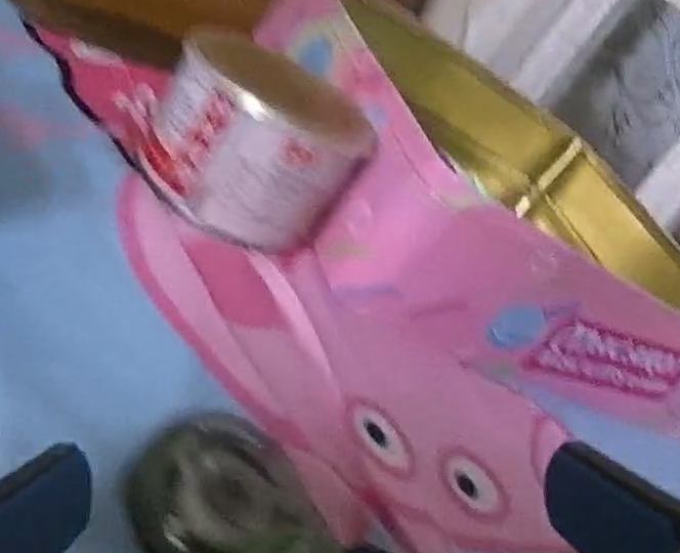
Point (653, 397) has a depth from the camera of 37.7 cm.
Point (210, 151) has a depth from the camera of 26.7 cm.
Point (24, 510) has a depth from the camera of 10.5 cm.
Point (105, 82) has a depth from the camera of 32.5 cm.
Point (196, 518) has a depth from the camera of 15.6 cm.
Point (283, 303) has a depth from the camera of 26.5 cm.
